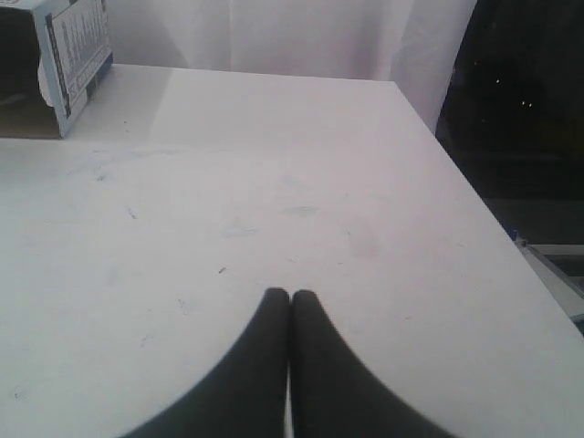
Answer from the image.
Question: To get the tool pointing straight at the cardboard box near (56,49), which way do I go and by how much?
Answer: left 0.230 m, then up 0.057 m

